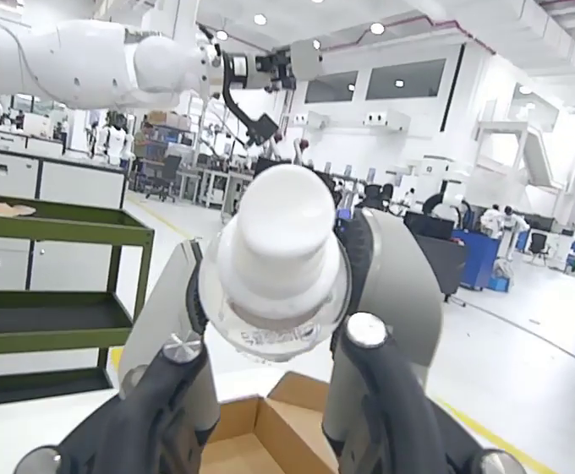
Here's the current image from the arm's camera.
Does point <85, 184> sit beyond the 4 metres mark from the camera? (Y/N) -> N.
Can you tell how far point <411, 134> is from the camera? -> 6.1 metres.
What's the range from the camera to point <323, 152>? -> 6.7 metres.
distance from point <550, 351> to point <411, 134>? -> 4.0 metres.
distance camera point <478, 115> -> 5.7 metres.
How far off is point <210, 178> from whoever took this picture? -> 6.1 metres.
